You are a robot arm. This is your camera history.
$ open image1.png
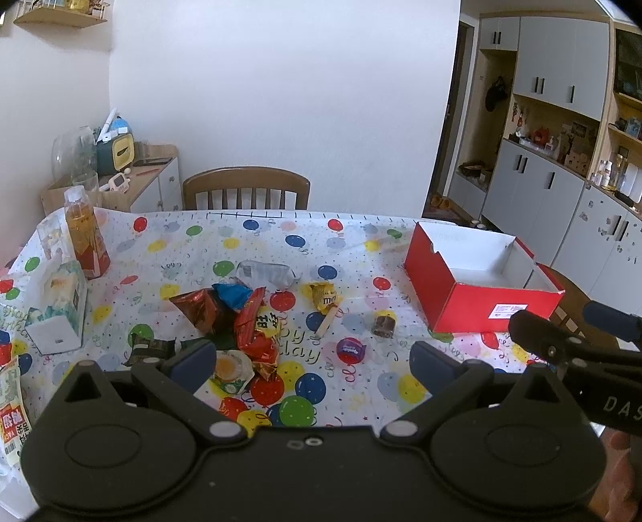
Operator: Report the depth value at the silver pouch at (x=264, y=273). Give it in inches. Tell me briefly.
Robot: Approximately 20.5 inches.
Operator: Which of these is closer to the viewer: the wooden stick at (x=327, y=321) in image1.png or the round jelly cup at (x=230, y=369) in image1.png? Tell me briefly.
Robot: The round jelly cup is nearer the lens.
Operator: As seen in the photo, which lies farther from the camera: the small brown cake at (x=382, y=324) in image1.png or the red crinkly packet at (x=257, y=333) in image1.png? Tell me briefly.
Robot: The small brown cake, I'd say.
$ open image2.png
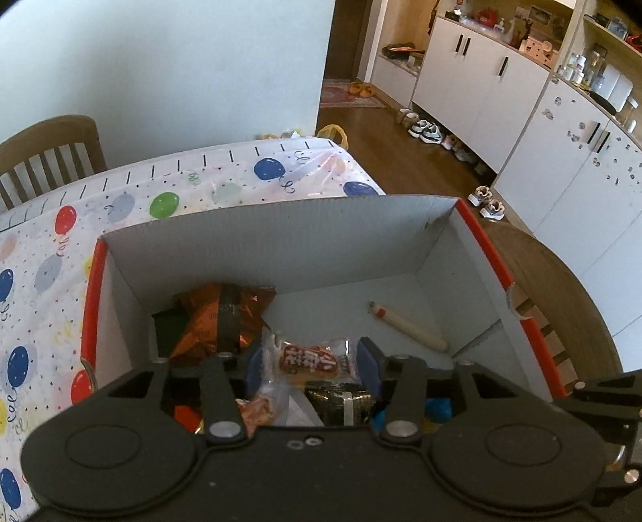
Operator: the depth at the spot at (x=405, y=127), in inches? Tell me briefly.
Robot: The depth is 78.7 inches.
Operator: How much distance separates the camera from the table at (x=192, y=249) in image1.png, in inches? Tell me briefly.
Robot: It's roughly 23.6 inches from the lens.
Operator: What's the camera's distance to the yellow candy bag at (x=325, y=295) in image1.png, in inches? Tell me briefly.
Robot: Looks like 19.1 inches.
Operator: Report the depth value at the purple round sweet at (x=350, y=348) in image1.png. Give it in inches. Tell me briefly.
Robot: Roughly 16.8 inches from the viewpoint.
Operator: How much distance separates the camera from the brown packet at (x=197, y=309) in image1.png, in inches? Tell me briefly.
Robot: It's about 16.2 inches away.
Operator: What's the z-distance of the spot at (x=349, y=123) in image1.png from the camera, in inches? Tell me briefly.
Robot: It's about 49.0 inches away.
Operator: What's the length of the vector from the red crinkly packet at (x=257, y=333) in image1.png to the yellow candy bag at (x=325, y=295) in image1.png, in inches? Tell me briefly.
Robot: 6.2 inches
